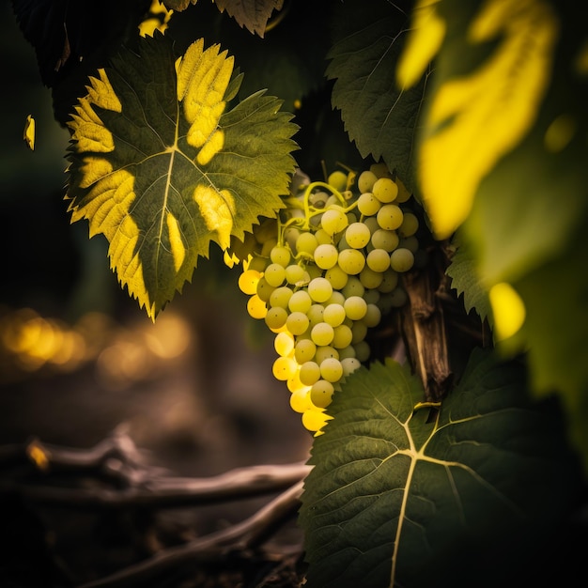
Operator: Let me know whether the grapevine leaf at column 175, row 164 exceeds 30 cm in width. True or false?
Robot: False
Operator: Determine the physical width of the bunch of green grapes at column 330, row 279. Use cm. Just the number.
Robot: 9.2
Operator: For the log: distance between the grapevine leaf at column 175, row 164 and the bunch of green grapes at column 330, row 279? Use cm. Just the number.
Robot: 10.3
